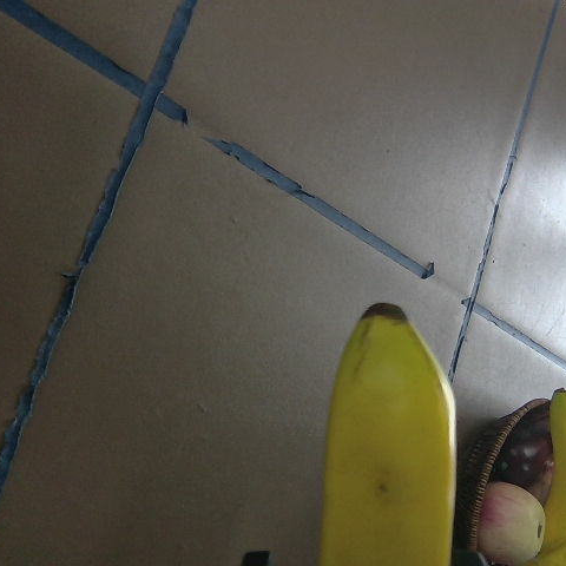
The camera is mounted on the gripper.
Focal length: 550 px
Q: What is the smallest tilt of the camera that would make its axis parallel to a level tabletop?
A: Around 49 degrees.
